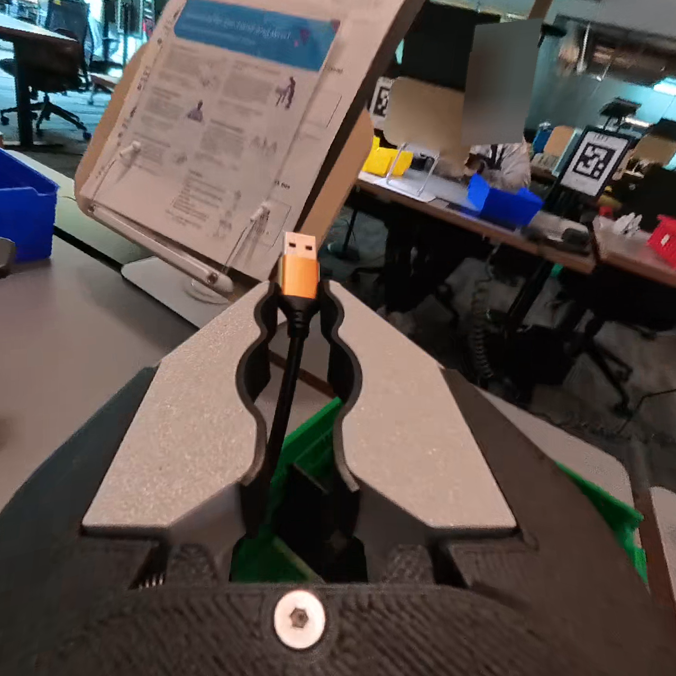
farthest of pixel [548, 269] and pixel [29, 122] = pixel [29, 122]
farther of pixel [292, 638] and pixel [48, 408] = pixel [48, 408]
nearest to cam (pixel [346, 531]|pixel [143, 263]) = pixel [346, 531]
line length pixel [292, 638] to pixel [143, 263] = 63.6 centimeters
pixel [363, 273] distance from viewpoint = 269.0 centimeters
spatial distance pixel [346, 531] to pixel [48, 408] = 27.8 centimeters
